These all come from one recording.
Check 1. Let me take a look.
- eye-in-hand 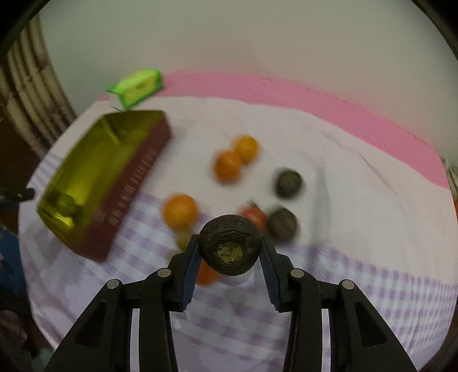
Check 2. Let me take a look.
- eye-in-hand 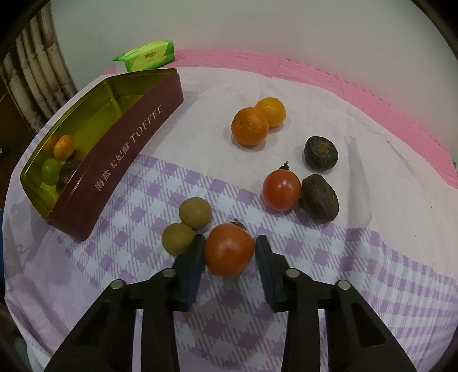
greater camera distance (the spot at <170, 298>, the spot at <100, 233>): spot at <100, 233>
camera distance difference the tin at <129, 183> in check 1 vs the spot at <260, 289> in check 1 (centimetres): 3.4
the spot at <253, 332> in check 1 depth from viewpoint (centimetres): 13.1
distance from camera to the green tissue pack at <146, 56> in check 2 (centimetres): 27.0
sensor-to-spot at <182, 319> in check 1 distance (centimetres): 13.8
